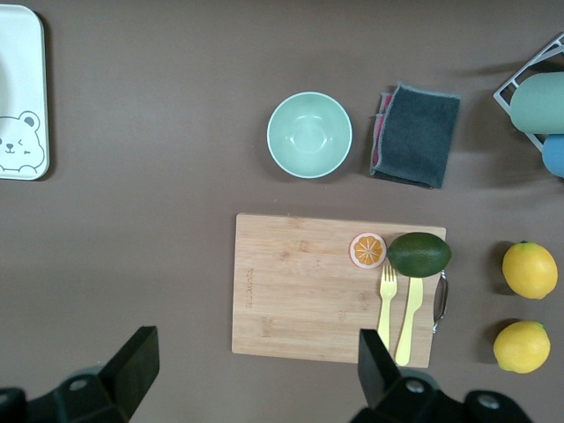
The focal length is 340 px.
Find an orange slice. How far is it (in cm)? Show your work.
Position in the image: (367, 250)
Edge pixels: (368, 233), (368, 268)
Span in the image = 268 - 233 = 35 px
Actual span ≈ 5.6 cm
Distance = focal length × actual span / span in the image = 340 × 5.6 / 35 = 54.4 cm
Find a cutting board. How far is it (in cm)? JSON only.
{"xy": [304, 301], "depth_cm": 55.3}
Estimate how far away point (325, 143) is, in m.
0.516
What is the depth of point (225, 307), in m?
0.577
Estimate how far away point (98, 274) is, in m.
0.583
